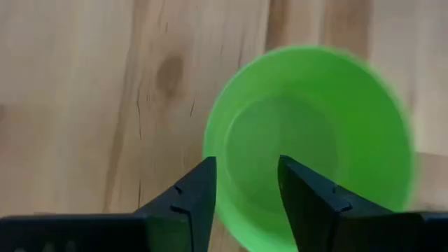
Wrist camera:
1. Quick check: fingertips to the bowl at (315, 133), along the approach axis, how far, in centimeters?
~5.6 centimeters
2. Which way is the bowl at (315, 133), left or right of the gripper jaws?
Right
